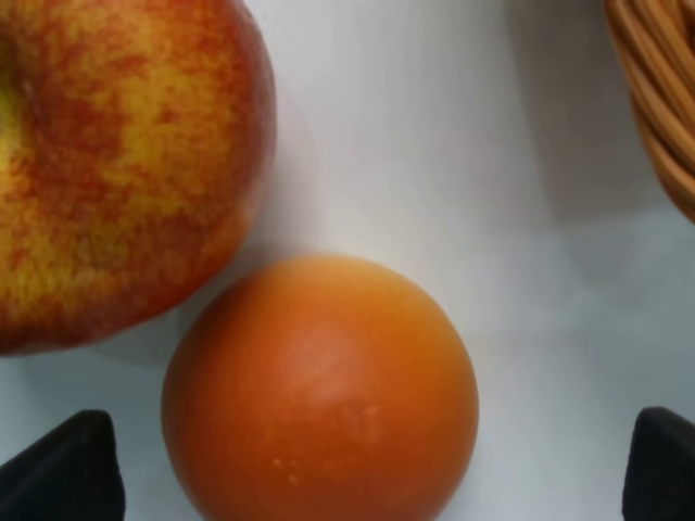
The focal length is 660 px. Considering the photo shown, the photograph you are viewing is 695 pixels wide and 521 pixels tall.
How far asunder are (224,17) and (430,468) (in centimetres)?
8.6

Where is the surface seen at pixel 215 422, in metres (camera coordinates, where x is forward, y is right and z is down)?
(0.121, -0.024, 0.029)

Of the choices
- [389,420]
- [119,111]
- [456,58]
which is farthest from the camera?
[456,58]

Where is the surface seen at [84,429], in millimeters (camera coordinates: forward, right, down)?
(101, -40, 25)

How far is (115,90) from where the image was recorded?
0.088 meters

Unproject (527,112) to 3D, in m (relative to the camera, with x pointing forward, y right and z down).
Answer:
(0.160, 0.043, -0.036)

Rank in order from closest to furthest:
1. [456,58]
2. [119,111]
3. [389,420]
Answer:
[119,111], [389,420], [456,58]

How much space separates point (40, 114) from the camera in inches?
3.54

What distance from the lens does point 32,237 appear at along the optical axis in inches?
3.61

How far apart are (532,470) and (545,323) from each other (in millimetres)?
40

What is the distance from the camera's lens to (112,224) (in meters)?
0.092

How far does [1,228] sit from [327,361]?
0.185ft

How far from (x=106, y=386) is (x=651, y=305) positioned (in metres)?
0.140

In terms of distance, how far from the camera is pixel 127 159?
0.090 meters

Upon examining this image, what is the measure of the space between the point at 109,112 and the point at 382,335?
2.42 inches

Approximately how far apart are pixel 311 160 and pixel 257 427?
69 millimetres

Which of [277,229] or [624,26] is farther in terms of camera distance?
[277,229]

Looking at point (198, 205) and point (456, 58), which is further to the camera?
point (456, 58)

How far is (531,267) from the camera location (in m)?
0.167

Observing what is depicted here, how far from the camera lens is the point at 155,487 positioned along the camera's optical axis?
174 millimetres

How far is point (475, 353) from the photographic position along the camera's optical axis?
0.560 feet

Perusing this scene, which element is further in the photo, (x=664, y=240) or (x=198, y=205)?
(x=664, y=240)

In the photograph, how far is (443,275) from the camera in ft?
0.547
